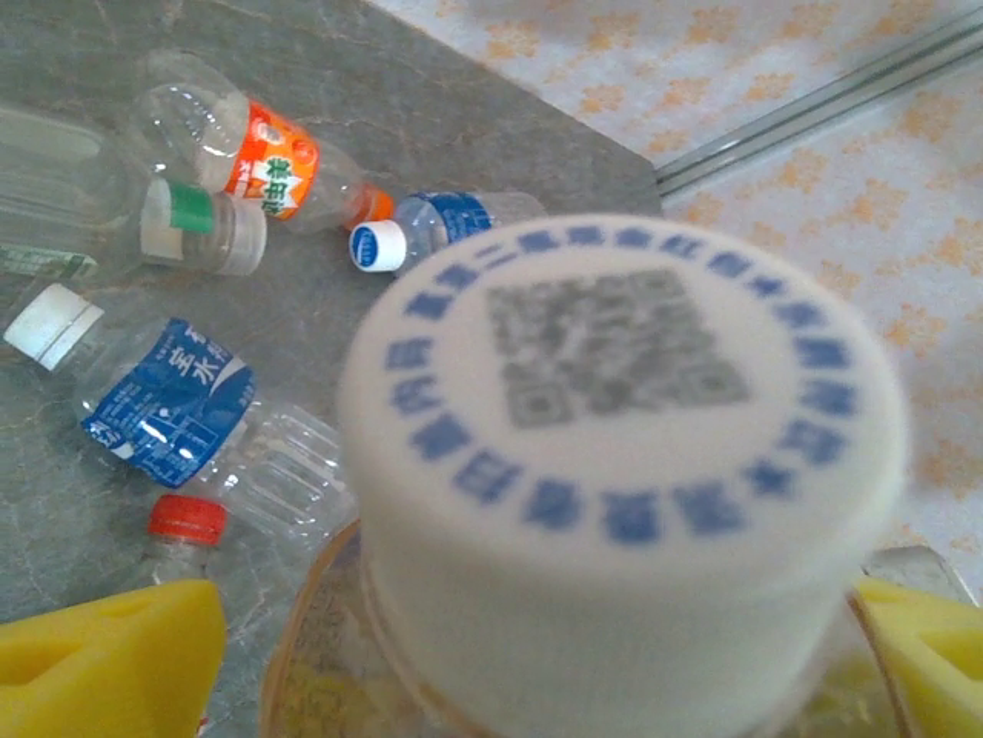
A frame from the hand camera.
Prompt: Could a small leftward step, from the camera's view, help line the gripper up with the white cap at 49,326?
Response: Yes.

Prompt: Suppose a robot labels objects in order along a horizontal pass, and the white-capped bottle at 432,222 gets an earlier label than the white cap at 49,326. Did it start at the right or left?
Response: Right.

Prompt: Making a collage where they overlap and the real depth order is kept, which of the white-capped bottle at 432,222 or the white cap at 49,326 goes behind?
Response: The white-capped bottle.

